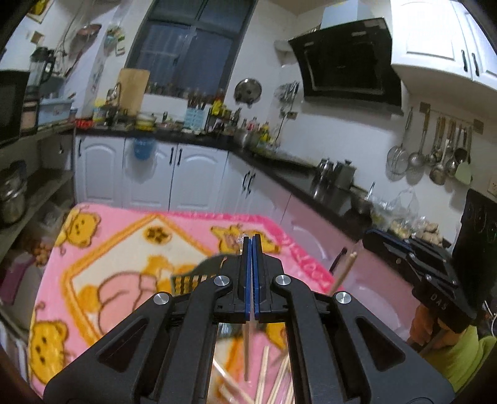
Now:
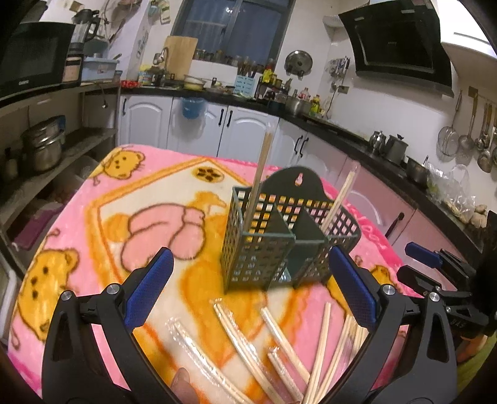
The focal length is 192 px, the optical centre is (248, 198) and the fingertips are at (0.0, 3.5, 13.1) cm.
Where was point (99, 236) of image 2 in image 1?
[77, 308]
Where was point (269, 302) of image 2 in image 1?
[215, 352]
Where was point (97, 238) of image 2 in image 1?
[76, 309]
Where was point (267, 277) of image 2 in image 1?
[213, 333]
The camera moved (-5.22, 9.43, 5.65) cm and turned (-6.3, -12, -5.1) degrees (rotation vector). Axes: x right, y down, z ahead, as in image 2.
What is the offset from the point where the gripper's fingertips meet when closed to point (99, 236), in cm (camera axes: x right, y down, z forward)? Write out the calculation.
Same point in image 1: (77, 308)
Lens distortion: too large to triangulate
Depth: about 23.5 cm
Right of the camera: about -24.1 cm
Down from the camera: about 6.3 cm
Offset = (right, down, depth) - fingertips = (-24.1, 6.3, 23.5) - (0.0, 3.5, 13.1) = (-24.1, 2.8, 10.4) cm
Would closing now pinch that exact spot? no
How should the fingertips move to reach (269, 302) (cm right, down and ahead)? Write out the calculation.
Same point in image 1: (215, 352)
Lens distortion: too large to triangulate
Depth: about 23.5 cm
Right of the camera: about 2.8 cm
Down from the camera: about 14.3 cm
Offset = (right, down, depth) - fingertips = (2.8, 14.3, 23.5) - (0.0, 3.5, 13.1) = (2.8, 10.8, 10.4) cm
Would closing now pinch that exact spot? no
